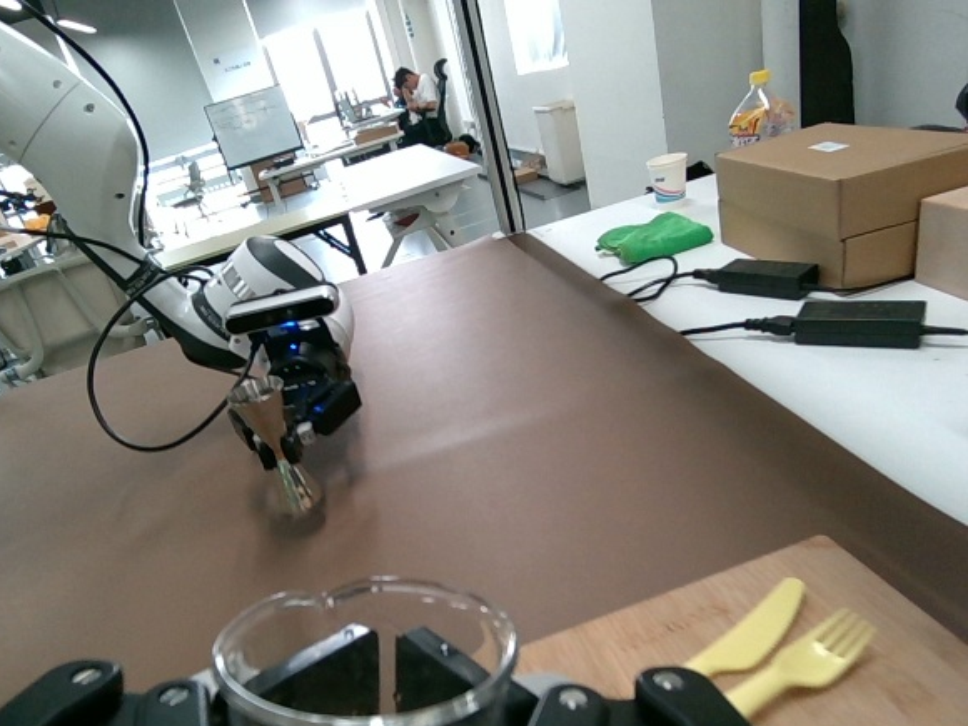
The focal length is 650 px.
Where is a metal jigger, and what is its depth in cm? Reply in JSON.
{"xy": [254, 399], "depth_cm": 52.7}
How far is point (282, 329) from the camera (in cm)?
58.8
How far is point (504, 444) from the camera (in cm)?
63.4
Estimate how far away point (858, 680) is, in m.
0.320
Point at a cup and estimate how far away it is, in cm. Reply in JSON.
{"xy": [364, 688], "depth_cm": 12.9}
